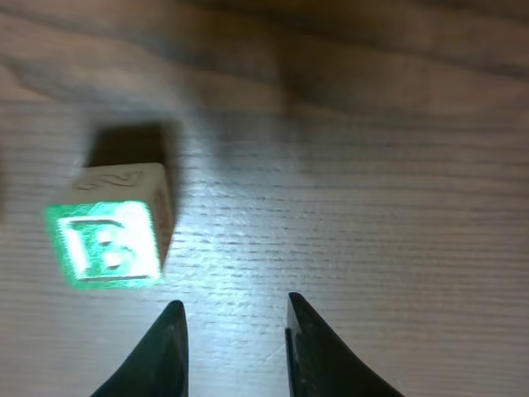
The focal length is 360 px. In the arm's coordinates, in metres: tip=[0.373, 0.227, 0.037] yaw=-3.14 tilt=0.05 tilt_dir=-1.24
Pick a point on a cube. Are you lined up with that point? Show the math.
Cube: pixel (109, 218)
Where the gripper would land: (229, 241)
Offset right in the picture ≈ -0.033 m
Offset up in the picture ≈ 0.025 m
Picture right, in the arm's axes = (cos(yaw), sin(yaw)) = (cos(-3.14), sin(-3.14)) = (-1.000, -0.002)
Picture up, in the arm's axes = (-sin(yaw), cos(yaw)) = (0.002, -1.000)
Move = offset right * picture right + offset up * picture up = -0.033 * (-1.000, -0.002) + 0.025 * (0.002, -1.000) = (0.033, -0.025) m
Target = tip + move = (0.373, 0.227) + (0.033, -0.025) = (0.406, 0.202) m
Distance to move = sqrt(0.033^2 + (-0.025)^2) = 0.041 m
Lined up (within 0.02 m)? 0.041 >= 0.02, so no
